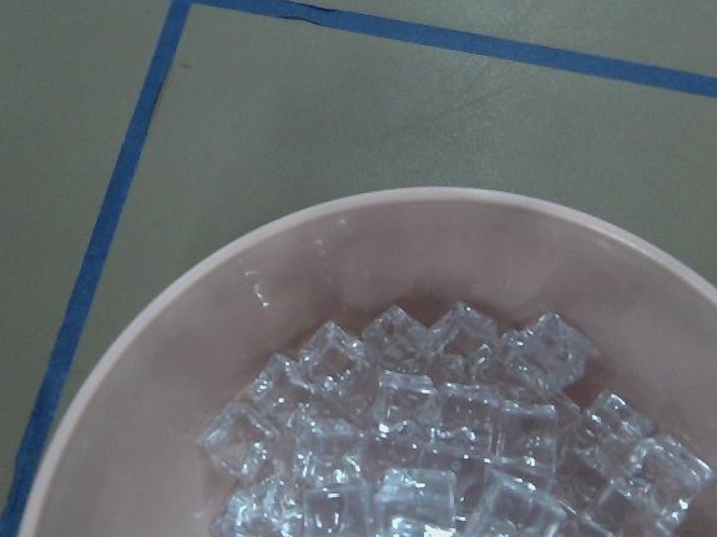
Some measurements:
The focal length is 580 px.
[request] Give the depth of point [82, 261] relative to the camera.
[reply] 252 millimeters.
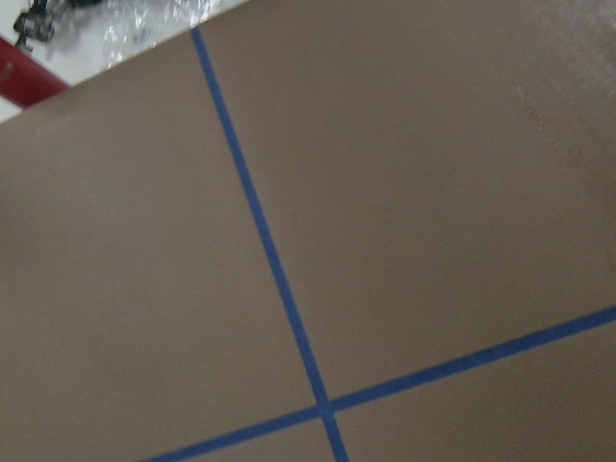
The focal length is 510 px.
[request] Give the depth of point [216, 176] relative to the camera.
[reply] 486 millimeters.
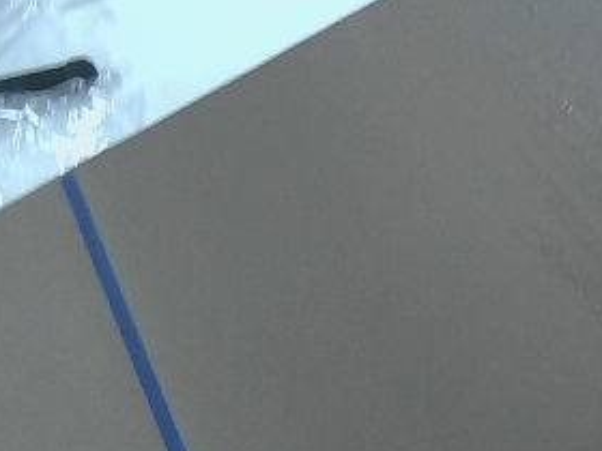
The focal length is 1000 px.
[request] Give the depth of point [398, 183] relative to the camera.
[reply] 612 millimeters.
